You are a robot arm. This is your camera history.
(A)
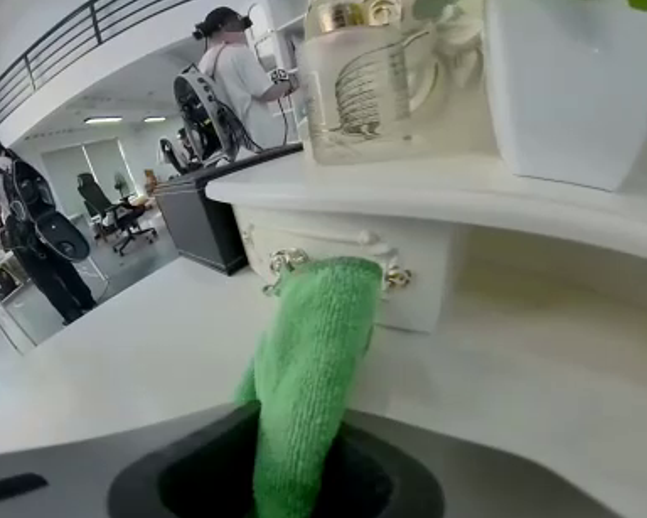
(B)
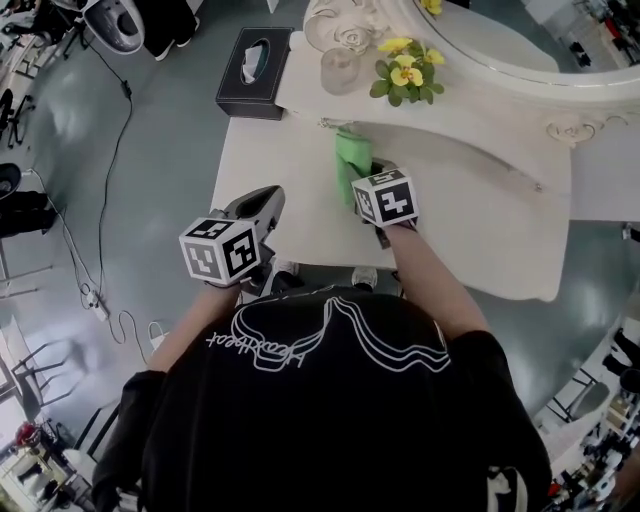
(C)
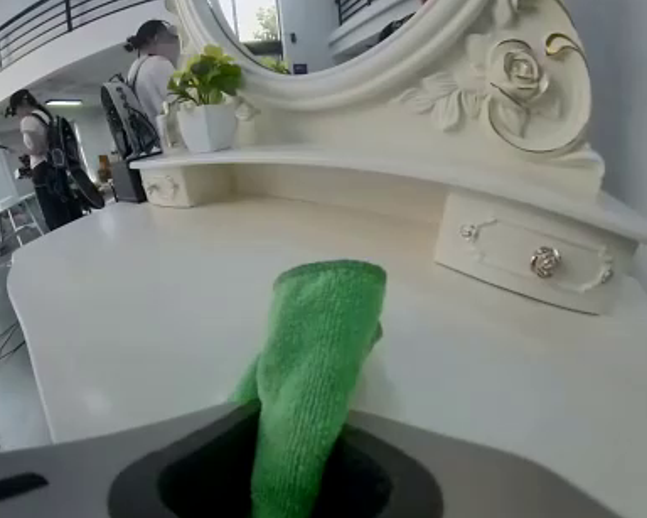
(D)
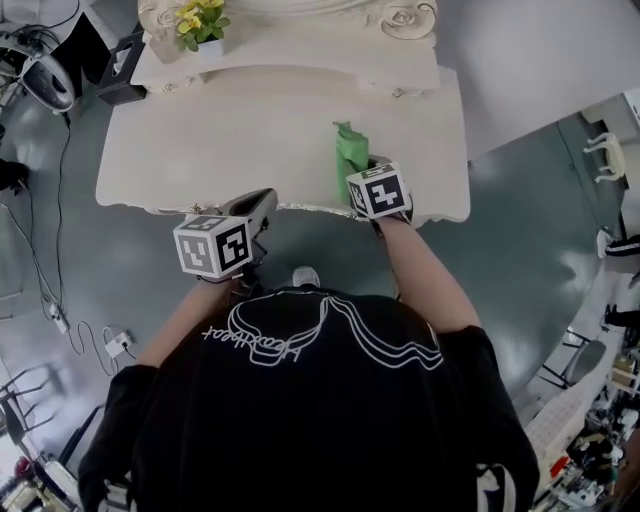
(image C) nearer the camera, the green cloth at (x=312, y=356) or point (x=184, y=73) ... the green cloth at (x=312, y=356)
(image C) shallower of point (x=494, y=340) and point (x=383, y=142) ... point (x=494, y=340)
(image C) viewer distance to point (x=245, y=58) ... 0.354m
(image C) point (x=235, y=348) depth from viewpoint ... 0.150m
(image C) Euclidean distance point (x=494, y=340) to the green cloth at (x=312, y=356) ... 0.152m
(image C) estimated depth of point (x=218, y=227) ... 0.327m
